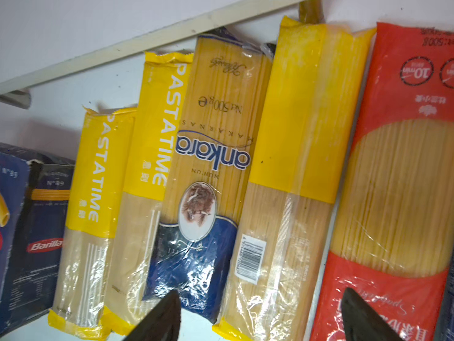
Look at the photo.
Q1. To centre the spaghetti box at pixel <23, 180> by extending the frame, which side should I extend, right or left? Format: JSON
A1. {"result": "left"}

Q2. Bucketing x into two bins where bin 0 is the right half, which does the yellow spaghetti bag at pixel <107, 130> fall in, column 1 or column 0? Format: JSON
A2. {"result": "column 1"}

